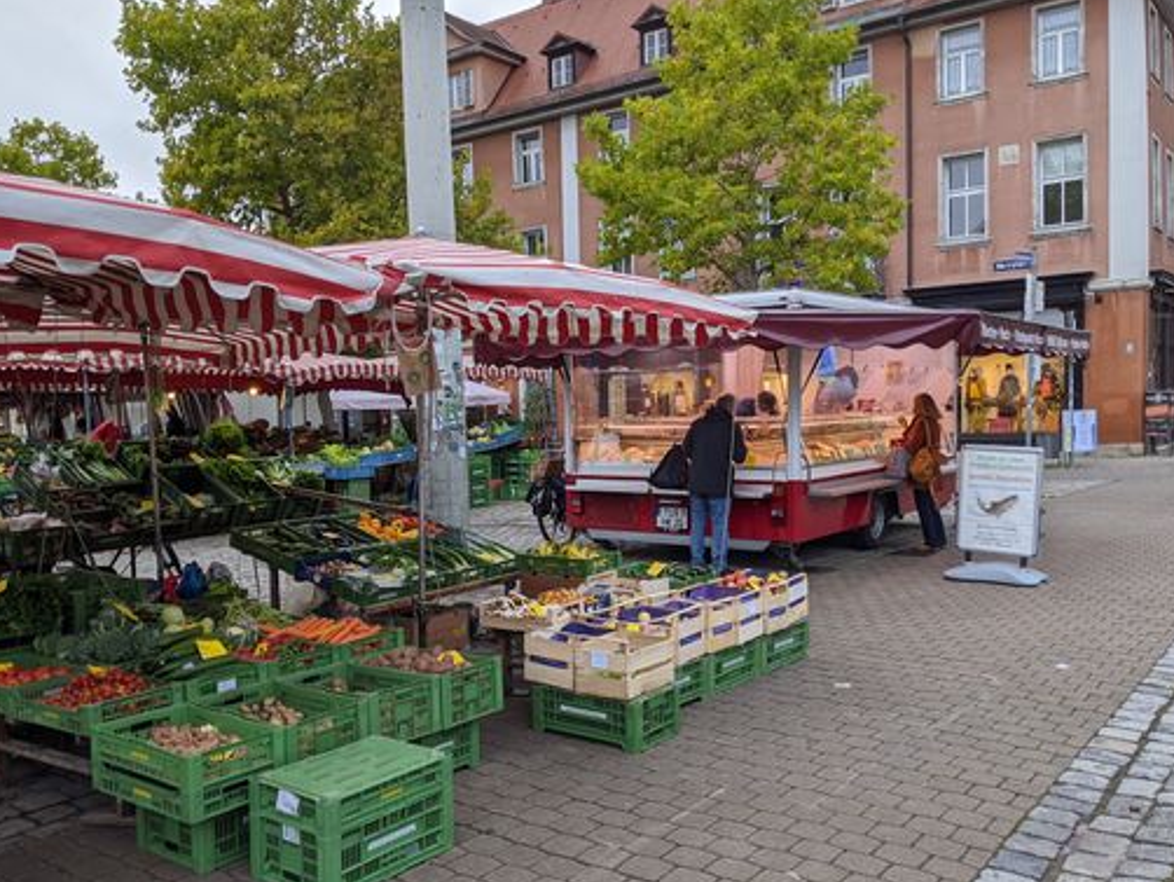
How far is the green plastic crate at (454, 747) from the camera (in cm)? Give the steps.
Endpoints: (416, 742), (481, 742)
Physical size ≈ 32.2 cm
Size in pixels = 481 − 416 = 65 px
Focal length ≈ 1090 px
Depth = focal length × physical size / size in pixels = 1090 × 32.2 / 65 = 540.0 cm
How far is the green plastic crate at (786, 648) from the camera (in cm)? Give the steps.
Endpoints: (764, 655), (809, 637)
Physical size ≈ 33.0 cm
Size in pixels = √((809 − 764)² + (655 − 637)²) = 48 px
Depth = focal length × physical size / size in pixels = 1090 × 33.0 / 48 = 749.4 cm
